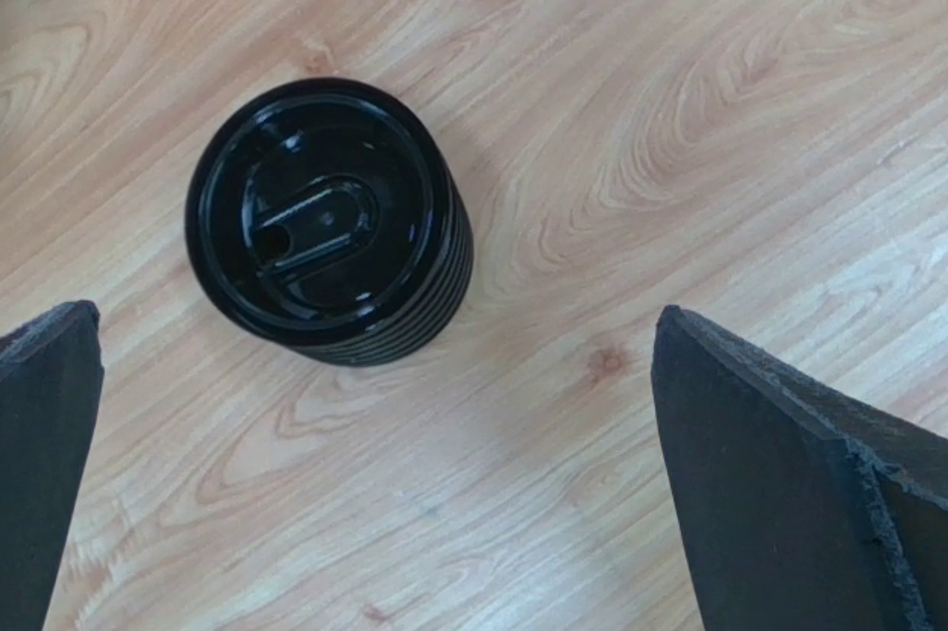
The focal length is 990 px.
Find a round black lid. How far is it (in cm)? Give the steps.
Position in the image: (325, 217)
Edges: (200, 282), (449, 175)
Span in the image = sqrt((449 - 200)^2 + (282 - 175)^2) = 271 px
True span: about 8.9 cm
Depth = focal length * true span / span in the image = 990 * 8.9 / 271 = 32.5 cm
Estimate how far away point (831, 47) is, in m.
0.379
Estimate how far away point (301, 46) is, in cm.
43.5
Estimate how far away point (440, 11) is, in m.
0.422
